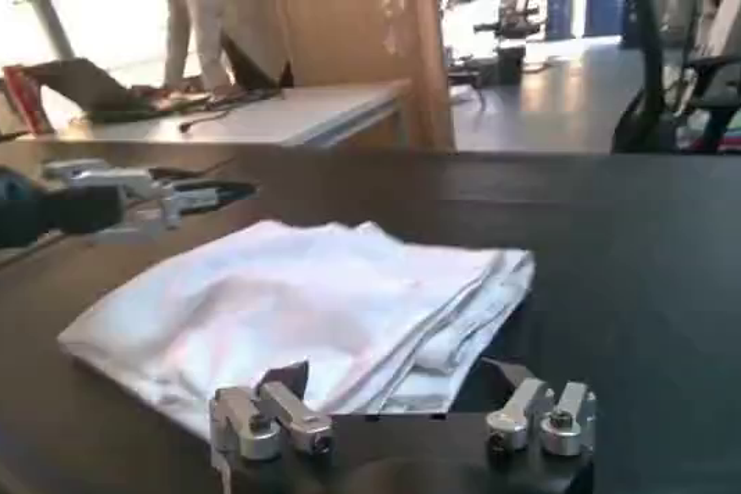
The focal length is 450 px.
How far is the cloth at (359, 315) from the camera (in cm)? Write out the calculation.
Physical span ≈ 34.3 cm
Edge pixels: (63, 349), (521, 298)
Span in pixels = √((521 − 63)² + (349 − 298)²) = 461 px
Depth = focal length × physical span / span in pixels = 450 × 34.3 / 461 = 33.5 cm
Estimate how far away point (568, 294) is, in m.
0.33
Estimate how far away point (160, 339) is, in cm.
31.6
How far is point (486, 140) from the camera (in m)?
3.29
